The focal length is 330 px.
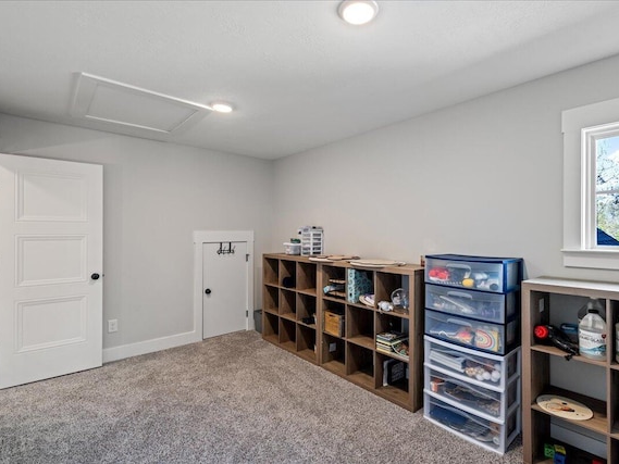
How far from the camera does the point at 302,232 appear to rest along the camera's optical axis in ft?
12.5

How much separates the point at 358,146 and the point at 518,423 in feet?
8.64

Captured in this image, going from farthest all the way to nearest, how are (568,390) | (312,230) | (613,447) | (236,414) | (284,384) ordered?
(312,230) → (284,384) → (236,414) → (568,390) → (613,447)

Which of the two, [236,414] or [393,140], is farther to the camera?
[393,140]

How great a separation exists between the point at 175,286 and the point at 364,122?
109 inches

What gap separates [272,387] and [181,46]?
2.55 metres

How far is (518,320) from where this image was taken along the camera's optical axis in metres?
2.13

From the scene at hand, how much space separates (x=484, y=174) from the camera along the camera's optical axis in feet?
7.73

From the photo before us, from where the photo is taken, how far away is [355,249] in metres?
3.43

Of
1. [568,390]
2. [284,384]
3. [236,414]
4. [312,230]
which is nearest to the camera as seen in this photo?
[568,390]

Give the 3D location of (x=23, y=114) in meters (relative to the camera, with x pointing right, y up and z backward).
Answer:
(-2.47, 1.02, -2.97)

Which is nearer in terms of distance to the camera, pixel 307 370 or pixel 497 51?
pixel 497 51

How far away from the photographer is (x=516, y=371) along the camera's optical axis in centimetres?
212

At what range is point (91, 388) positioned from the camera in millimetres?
2842

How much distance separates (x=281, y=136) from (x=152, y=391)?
2.64m

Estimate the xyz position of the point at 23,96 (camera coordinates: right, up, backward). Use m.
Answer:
(-2.13, 1.02, -2.57)

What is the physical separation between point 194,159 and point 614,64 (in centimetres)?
381

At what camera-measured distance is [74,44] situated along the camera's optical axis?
1.85m

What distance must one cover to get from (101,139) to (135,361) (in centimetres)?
226

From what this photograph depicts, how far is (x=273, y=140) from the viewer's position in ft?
12.1

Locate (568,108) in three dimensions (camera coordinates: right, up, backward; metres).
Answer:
(1.59, 0.76, -1.96)

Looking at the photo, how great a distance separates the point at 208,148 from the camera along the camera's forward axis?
4.08m

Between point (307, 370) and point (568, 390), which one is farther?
point (307, 370)
